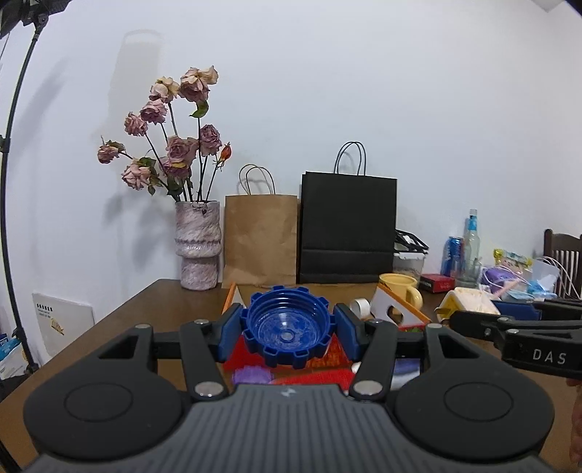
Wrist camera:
What distance is point 237,71 from the camera at? Reply in plain English. -> The estimated depth of point 237,71 from the camera is 727 mm.
Kindly provide the distance between point 168,326 and point 195,215. Reply in plain English. -> From point 168,326 to point 195,215 it is 298 mm.
is the camera less than 400 mm away from point 144,204 -> Nope
For this photo, is point 168,326 or point 461,172 closer to the camera? Reply in plain English. -> In the depth comparison of point 168,326 and point 461,172, the closer one is point 168,326.
For point 89,101 and point 346,299, which is farther from the camera? Reply in plain English. -> For point 89,101 versus point 346,299, the deeper object is point 89,101.
How much distance separates the camera from point 195,215? Reply in plain English. -> In camera coordinates, point 195,215 has a depth of 667 mm.
What distance is there between point 346,299 and point 144,204? Reply in plain English. -> The 3D distance between point 346,299 and point 144,204 comes to 677 mm.
